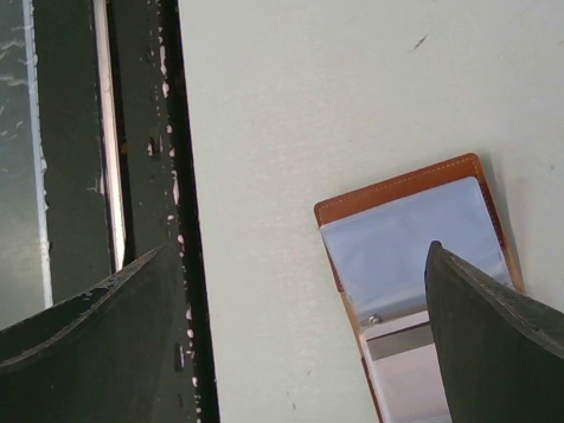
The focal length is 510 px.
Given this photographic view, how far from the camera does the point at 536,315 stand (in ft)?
0.302

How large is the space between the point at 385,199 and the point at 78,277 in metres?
0.242

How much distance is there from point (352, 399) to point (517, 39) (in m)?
0.243

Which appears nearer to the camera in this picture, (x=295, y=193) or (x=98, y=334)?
(x=98, y=334)

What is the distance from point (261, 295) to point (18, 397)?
28.4 centimetres

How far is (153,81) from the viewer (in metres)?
0.384

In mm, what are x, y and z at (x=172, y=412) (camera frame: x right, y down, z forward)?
(-77, 143, 368)

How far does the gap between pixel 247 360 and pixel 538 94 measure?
0.251 meters

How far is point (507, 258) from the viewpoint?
291mm

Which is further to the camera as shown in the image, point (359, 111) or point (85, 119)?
point (85, 119)

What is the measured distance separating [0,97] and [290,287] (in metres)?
0.297

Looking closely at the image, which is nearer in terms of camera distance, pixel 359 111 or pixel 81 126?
pixel 359 111

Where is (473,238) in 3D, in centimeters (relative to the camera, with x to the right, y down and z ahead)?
(10.9, 1.6, 28.6)

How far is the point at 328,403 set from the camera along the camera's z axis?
0.329 meters

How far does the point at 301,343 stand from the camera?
1.107 ft

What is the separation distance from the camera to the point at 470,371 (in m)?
0.108

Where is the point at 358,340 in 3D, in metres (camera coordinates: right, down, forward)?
(0.049, 0.081, 0.322)

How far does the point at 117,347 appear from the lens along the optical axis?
0.102 metres

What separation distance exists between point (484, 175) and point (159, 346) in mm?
223

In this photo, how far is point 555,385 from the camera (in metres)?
0.072

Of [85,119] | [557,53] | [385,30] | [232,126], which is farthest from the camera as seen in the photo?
[85,119]

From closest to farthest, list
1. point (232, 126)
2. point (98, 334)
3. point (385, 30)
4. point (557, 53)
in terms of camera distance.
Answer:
point (98, 334)
point (557, 53)
point (385, 30)
point (232, 126)

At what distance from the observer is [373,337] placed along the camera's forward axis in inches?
12.07
